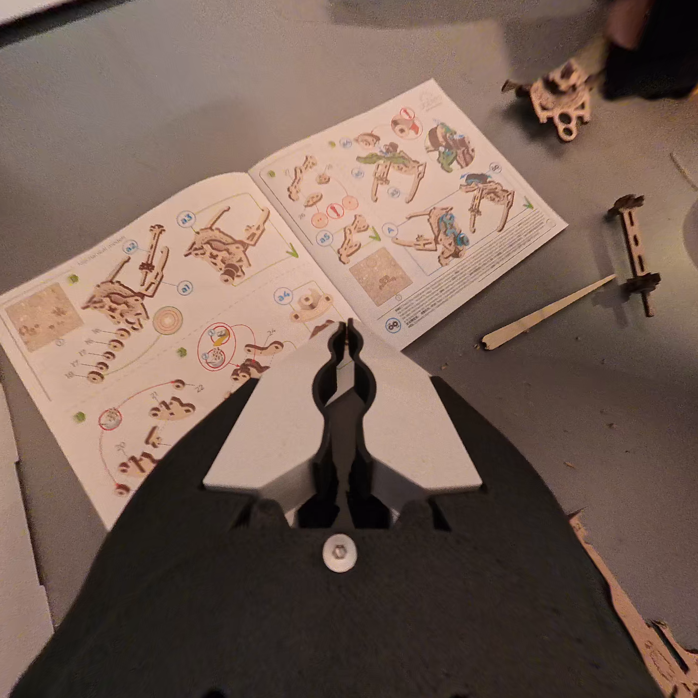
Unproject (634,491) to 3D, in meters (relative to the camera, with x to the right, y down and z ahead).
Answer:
(0.156, 0.078, 0.160)

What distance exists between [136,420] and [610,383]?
25.7cm

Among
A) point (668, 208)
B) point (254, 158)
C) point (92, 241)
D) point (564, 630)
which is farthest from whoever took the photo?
point (668, 208)

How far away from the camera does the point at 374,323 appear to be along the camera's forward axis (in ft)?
0.539

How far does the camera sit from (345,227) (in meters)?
0.175

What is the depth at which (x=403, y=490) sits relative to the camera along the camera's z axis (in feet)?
0.219

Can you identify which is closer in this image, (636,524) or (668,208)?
(636,524)

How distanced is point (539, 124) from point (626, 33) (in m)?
0.163

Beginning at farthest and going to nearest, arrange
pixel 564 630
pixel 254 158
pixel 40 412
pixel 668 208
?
pixel 668 208 → pixel 254 158 → pixel 40 412 → pixel 564 630

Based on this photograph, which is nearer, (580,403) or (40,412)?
(40,412)

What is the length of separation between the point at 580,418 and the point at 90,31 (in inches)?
15.15

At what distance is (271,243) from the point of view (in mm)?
167

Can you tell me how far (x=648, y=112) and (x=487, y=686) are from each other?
36.6 centimetres

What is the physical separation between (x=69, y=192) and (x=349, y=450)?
0.684 feet

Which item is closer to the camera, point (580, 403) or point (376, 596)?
point (376, 596)

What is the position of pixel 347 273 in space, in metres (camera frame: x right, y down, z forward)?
(-0.001, -0.043, 0.169)

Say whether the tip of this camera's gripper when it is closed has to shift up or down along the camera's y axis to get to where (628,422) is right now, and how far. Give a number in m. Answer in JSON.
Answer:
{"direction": "down", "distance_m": 0.057}

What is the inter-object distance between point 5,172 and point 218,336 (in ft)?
0.494

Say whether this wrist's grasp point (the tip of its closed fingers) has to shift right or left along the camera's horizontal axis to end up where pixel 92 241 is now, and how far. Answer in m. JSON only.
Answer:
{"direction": "left", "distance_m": 0.137}

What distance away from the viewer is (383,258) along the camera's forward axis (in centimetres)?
17.3

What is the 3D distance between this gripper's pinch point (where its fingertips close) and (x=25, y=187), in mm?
191

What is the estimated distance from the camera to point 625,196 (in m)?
0.191

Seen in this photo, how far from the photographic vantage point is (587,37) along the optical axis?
9.39 inches

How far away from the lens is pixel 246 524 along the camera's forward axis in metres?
0.060

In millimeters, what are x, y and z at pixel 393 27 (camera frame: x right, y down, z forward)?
(33, -240, 218)

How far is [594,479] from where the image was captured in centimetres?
15.9

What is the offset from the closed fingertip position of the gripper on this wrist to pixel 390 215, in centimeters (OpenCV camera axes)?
(2.7, -6.8, 2.8)
